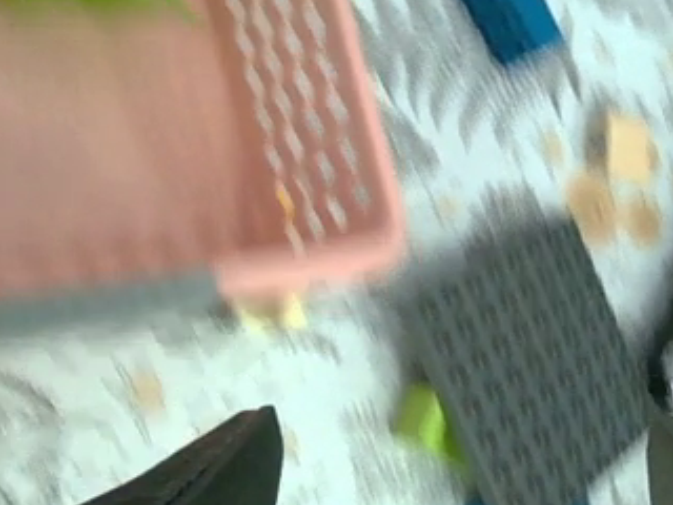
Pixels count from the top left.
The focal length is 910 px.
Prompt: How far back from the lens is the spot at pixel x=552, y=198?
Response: approx. 472 mm

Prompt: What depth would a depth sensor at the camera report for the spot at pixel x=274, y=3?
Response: approx. 322 mm

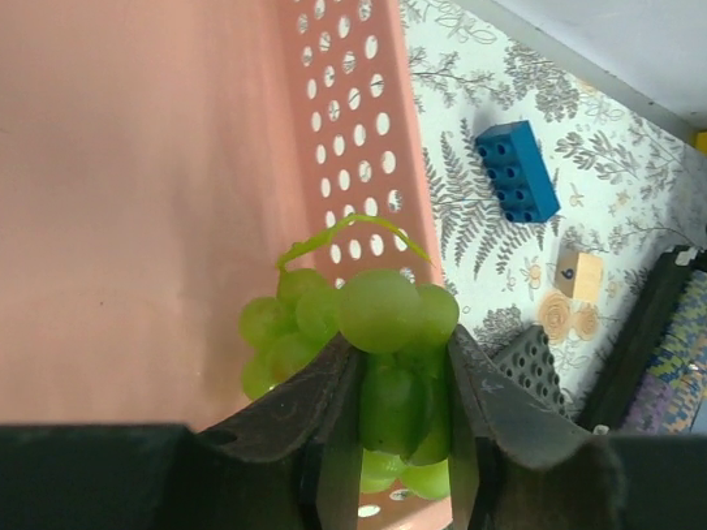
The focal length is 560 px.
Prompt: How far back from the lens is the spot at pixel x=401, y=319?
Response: approx. 116 mm

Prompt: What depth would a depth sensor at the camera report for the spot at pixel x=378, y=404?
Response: approx. 120 mm

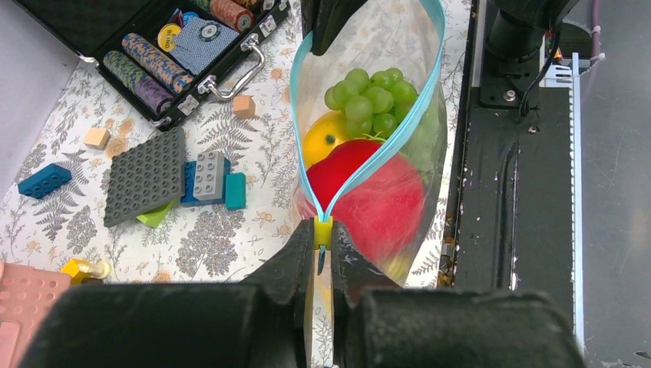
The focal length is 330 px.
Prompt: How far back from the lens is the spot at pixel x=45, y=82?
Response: approx. 607 mm

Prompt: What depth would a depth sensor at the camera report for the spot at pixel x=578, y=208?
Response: approx. 371 mm

